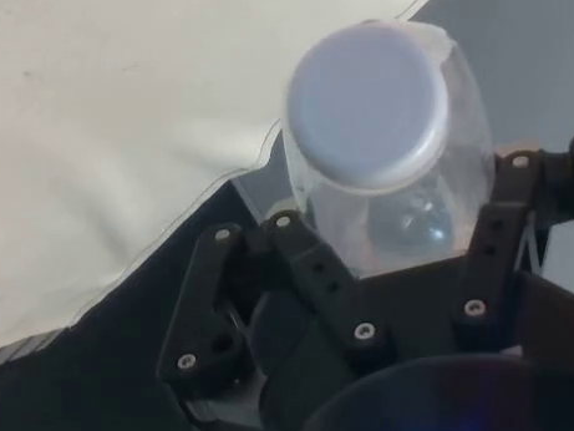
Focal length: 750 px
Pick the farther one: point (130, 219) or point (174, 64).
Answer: Of point (130, 219) and point (174, 64), the one farther from the camera is point (130, 219).
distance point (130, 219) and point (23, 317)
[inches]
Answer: A straight line from point (130, 219) to point (23, 317) would be 7.8 inches long.
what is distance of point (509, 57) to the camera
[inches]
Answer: Measured from the camera, point (509, 57) is 51.6 inches away.
